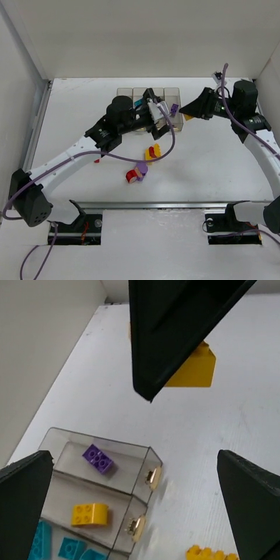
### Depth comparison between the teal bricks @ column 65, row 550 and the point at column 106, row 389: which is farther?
The point at column 106, row 389

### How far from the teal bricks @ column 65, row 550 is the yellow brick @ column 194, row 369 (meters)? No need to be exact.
0.39 m

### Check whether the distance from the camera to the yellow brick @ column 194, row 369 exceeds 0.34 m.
No

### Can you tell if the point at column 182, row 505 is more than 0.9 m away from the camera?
No

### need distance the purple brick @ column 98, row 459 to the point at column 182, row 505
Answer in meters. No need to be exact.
0.18 m

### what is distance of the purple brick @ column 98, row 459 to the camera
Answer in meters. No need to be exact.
0.52 m

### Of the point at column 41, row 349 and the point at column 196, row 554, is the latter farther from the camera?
No

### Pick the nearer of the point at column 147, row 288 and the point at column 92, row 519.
The point at column 147, row 288

